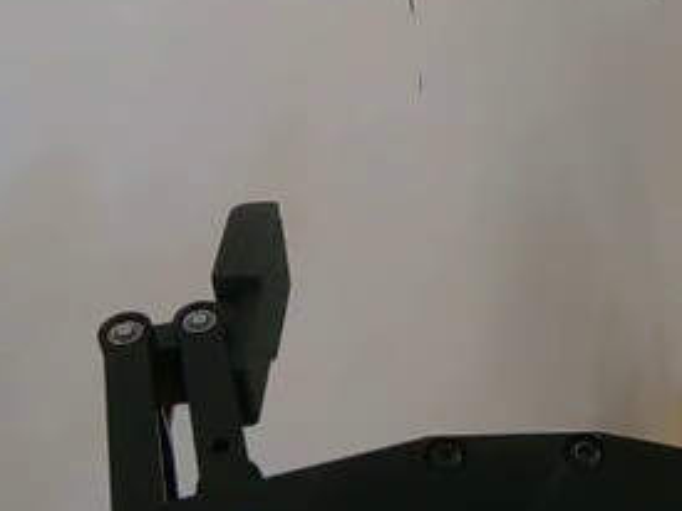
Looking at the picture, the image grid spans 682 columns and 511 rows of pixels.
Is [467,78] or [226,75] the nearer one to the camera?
[226,75]

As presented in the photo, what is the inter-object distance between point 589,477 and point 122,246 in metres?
0.14

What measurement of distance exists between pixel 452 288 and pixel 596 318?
10.7 centimetres

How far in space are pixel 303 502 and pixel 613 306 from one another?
324 millimetres

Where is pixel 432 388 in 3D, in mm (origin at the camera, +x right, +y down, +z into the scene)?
(31, 44, 333)

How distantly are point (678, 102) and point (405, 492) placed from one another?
0.38 metres

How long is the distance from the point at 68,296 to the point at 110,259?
0.01 metres

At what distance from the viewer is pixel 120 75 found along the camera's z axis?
22.4 cm

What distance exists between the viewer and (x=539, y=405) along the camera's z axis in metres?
0.39

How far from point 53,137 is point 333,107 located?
8.8cm

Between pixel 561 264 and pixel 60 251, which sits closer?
pixel 60 251

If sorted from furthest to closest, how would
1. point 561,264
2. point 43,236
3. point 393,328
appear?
point 561,264 → point 393,328 → point 43,236

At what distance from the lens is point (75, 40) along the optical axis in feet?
0.70

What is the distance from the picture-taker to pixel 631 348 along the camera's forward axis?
0.44m

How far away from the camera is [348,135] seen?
0.28m

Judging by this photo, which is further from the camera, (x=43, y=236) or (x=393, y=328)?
(x=393, y=328)

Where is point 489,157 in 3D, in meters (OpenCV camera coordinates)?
(0.053, -0.034, 0.341)

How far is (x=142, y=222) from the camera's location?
23.5 centimetres

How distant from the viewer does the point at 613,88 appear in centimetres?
40.4

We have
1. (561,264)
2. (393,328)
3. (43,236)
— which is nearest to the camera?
(43,236)

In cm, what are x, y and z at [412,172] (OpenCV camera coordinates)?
(2.3, -2.6, 31.0)

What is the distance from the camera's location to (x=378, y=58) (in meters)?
0.29

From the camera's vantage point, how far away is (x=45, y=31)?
0.21m
